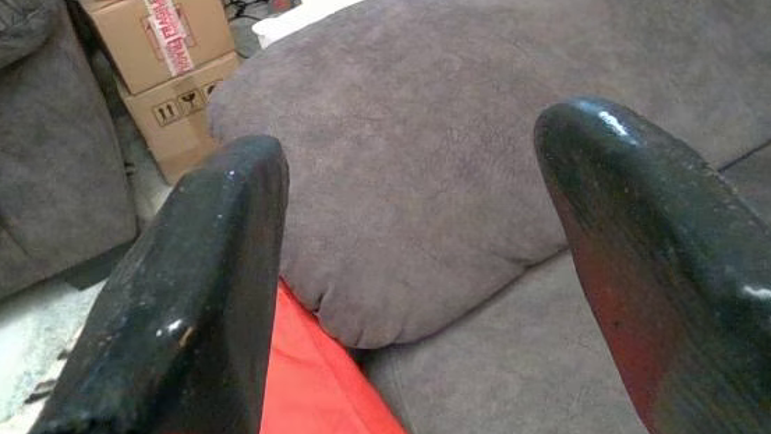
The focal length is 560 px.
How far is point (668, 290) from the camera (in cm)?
6.4
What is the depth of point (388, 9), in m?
0.460
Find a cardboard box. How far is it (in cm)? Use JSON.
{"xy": [163, 31], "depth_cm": 100.5}
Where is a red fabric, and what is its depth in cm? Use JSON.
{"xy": [331, 429], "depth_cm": 34.4}
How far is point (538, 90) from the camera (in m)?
0.410
